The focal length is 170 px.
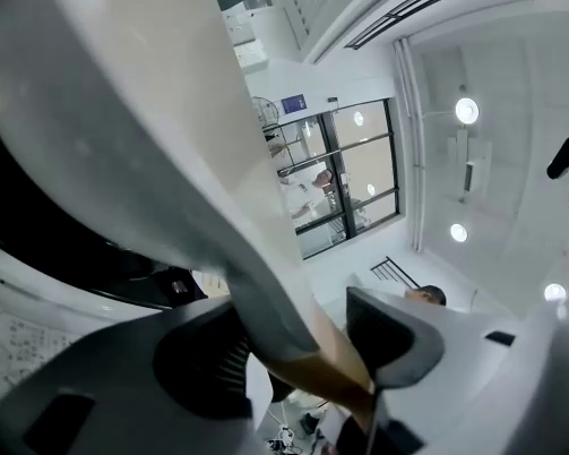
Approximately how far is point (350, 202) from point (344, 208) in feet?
0.78

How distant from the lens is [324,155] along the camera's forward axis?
3.60 meters

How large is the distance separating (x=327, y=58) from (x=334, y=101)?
0.91 m

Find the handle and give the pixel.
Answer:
(316, 369)

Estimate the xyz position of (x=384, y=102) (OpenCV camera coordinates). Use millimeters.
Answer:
(2493, -3149, 3241)

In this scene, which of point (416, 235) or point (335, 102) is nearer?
point (335, 102)

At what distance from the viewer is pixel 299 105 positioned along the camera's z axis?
2.76 metres

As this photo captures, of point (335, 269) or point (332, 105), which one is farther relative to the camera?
point (335, 269)

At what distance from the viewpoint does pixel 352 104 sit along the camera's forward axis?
293.6cm

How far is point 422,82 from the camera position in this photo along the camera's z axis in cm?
256.1

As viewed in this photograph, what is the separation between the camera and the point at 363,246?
4.73 meters

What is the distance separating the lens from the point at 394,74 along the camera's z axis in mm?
2620

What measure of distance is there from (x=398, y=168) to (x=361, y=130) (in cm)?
163.3

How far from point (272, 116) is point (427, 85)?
162.41 inches

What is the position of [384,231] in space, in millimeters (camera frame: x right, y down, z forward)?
(2964, 165, 4645)

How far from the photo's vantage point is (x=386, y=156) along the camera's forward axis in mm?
4003

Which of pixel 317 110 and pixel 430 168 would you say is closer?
pixel 317 110

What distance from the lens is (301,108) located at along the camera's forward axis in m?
2.79
